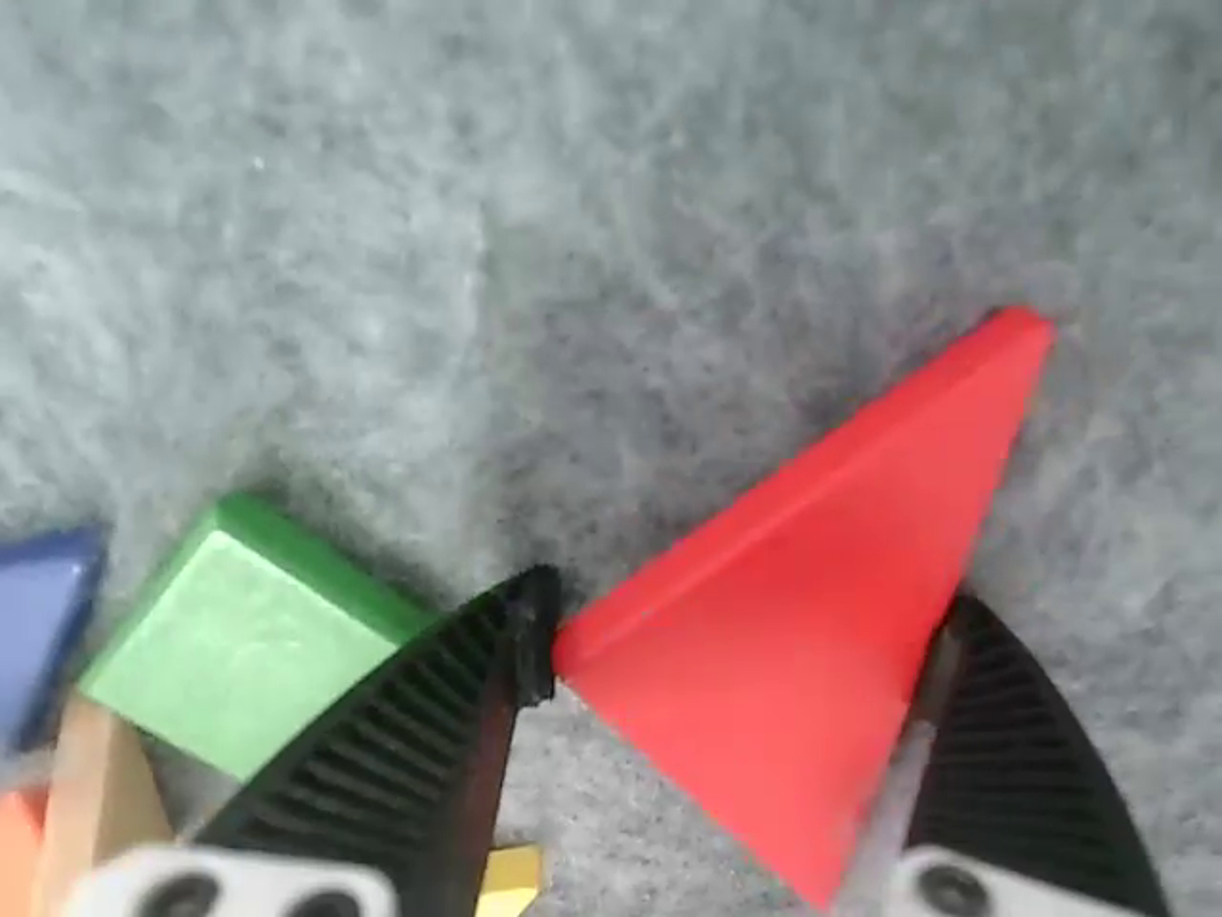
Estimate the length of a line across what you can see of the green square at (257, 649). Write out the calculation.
Physical size ~ 3.6 cm
Edges: (182, 752), (333, 549)
Apparent size = sqrt((333 - 182)**2 + (752 - 549)**2) = 253 px
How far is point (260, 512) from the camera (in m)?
0.110
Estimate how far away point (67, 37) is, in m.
0.089
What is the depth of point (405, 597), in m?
0.117
